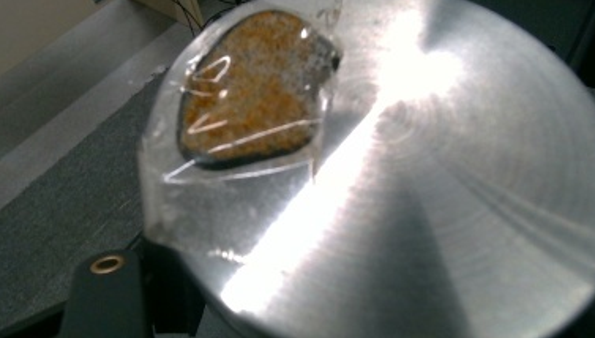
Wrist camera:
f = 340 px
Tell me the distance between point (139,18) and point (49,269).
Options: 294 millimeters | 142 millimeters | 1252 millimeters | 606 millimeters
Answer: 1252 millimeters
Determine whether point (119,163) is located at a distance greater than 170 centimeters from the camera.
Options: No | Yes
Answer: No
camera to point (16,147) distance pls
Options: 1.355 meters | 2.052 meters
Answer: 1.355 meters
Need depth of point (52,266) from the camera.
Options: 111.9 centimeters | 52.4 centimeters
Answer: 111.9 centimeters
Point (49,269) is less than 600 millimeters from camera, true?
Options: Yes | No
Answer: No
